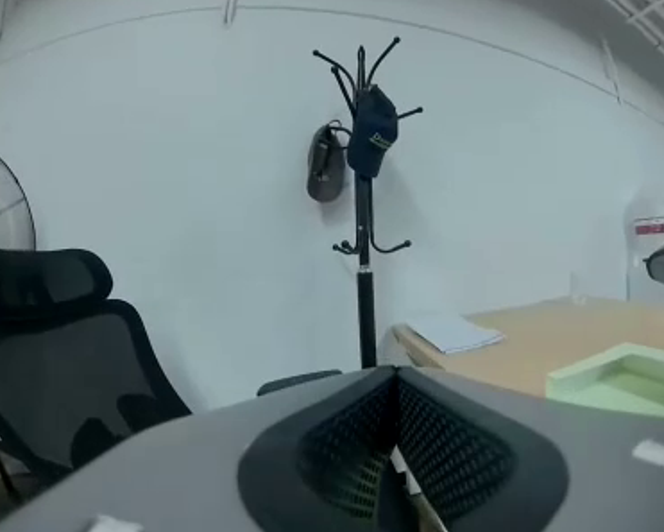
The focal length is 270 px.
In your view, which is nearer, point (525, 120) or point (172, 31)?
point (172, 31)

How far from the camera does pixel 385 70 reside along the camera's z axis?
940mm

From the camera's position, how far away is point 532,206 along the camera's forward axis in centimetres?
100.7

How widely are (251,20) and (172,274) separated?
1.062 meters

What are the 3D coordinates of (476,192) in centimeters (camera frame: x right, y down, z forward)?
(59.5, -30.4, 98.3)

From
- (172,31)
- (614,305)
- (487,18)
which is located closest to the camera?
(614,305)

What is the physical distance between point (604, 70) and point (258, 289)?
2.655 m

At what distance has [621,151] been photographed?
3.468 feet

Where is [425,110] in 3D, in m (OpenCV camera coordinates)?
(0.365, -0.647, 0.958)

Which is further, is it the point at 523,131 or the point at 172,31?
the point at 523,131

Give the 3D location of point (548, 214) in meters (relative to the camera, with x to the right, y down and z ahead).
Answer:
(1.029, -0.238, 1.015)

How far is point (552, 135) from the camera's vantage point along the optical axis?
1.009 meters

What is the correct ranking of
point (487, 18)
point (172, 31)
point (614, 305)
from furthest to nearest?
point (487, 18) → point (172, 31) → point (614, 305)

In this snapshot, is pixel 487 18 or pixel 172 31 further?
pixel 487 18

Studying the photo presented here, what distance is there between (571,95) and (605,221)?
806mm

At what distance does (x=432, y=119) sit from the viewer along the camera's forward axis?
960 millimetres

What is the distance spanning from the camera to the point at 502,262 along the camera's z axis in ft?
3.283

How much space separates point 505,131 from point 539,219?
0.454m

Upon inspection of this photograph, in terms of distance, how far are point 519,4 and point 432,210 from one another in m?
1.645

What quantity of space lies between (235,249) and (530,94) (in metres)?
1.586

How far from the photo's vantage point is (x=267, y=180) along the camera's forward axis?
36.31 inches

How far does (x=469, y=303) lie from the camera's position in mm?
995

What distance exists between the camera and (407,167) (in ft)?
3.148
